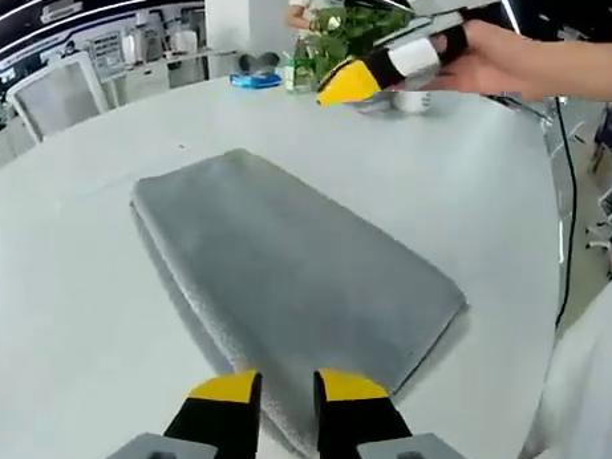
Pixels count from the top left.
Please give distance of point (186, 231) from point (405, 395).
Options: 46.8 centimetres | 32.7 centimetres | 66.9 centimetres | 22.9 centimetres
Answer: 22.9 centimetres
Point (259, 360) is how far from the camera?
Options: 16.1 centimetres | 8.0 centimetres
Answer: 16.1 centimetres
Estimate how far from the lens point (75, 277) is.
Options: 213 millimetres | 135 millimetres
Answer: 213 millimetres
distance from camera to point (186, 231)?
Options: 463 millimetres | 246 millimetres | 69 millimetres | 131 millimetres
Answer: 246 millimetres
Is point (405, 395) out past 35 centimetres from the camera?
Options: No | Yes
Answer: No
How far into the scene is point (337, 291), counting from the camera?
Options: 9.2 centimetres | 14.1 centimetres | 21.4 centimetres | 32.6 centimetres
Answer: 21.4 centimetres
